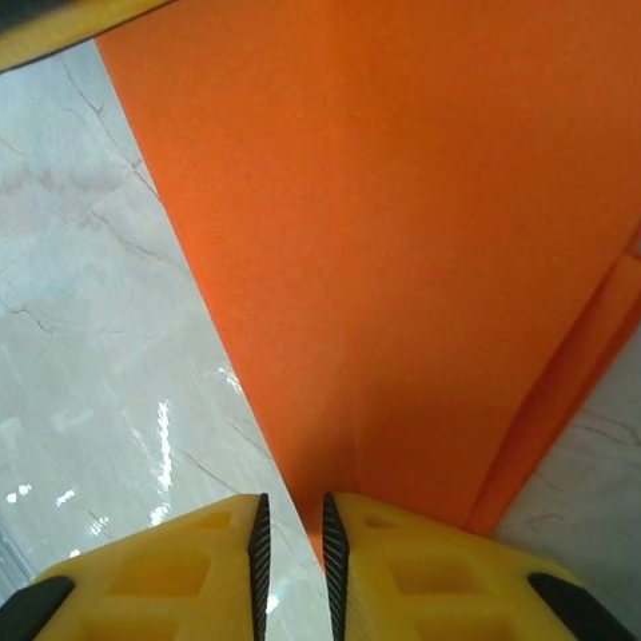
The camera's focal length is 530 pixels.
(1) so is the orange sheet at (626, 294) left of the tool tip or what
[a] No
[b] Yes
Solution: a
